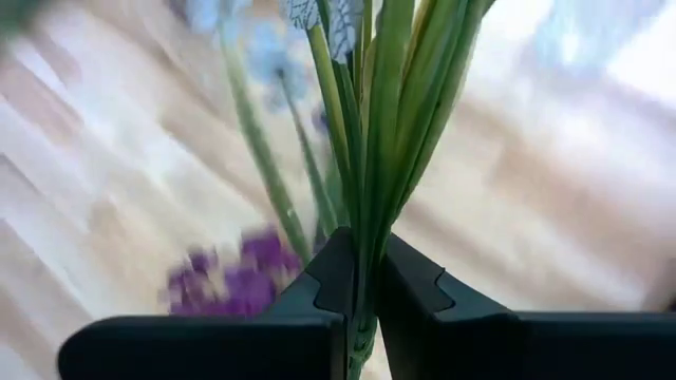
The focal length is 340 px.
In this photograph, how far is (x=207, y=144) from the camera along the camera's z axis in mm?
346

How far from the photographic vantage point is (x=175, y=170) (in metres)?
0.346

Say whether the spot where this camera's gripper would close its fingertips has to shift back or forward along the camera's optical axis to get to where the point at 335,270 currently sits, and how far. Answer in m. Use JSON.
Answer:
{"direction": "back", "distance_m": 0.035}

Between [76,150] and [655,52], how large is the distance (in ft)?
1.858

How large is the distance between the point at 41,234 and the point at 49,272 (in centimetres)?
4.3

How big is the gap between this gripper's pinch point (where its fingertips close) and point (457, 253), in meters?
0.196

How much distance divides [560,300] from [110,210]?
41.8 cm

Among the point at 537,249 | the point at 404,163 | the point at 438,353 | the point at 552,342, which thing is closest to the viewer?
the point at 552,342

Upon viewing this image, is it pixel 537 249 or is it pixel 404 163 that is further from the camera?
pixel 537 249

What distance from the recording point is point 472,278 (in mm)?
273

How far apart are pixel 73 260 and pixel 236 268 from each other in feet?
0.588

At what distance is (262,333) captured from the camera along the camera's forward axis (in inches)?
1.31

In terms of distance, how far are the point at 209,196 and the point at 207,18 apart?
0.206 metres

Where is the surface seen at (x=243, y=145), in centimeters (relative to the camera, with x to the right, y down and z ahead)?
(-9.0, -4.1, 33.8)

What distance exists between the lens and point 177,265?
323 mm

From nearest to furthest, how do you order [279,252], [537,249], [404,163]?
[404,163], [537,249], [279,252]

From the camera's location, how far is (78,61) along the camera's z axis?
40.5 centimetres

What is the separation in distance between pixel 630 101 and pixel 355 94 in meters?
0.297

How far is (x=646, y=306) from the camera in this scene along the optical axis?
0.809ft

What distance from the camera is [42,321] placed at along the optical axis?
13.24 inches

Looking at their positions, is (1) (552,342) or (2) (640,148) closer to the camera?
(1) (552,342)

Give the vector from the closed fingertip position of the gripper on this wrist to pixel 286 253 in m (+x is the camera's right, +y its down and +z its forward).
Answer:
(-0.053, 0.042, 0.197)

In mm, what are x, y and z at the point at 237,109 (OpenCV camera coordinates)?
(-99, -78, 349)

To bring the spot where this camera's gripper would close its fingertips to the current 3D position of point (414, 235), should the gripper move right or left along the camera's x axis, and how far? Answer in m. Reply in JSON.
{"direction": "right", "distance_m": 0.057}

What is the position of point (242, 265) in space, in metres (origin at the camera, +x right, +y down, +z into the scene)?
(-0.084, 0.072, 0.311)

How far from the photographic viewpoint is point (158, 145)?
0.357 metres

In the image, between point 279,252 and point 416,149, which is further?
point 279,252
